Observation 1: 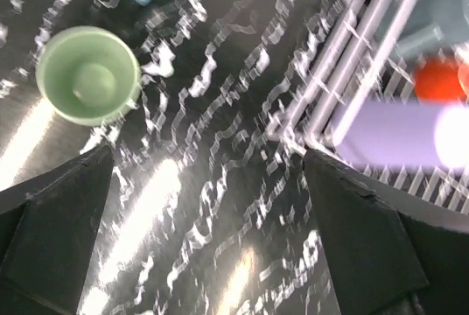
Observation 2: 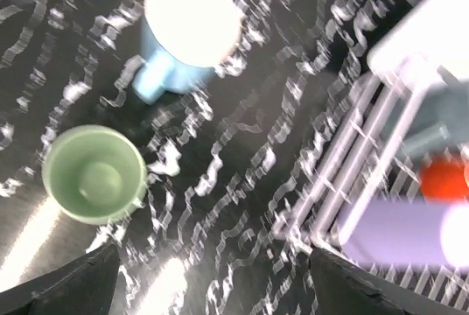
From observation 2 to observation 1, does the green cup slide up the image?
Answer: Yes
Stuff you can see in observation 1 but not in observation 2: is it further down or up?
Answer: Down
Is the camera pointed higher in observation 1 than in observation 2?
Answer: No
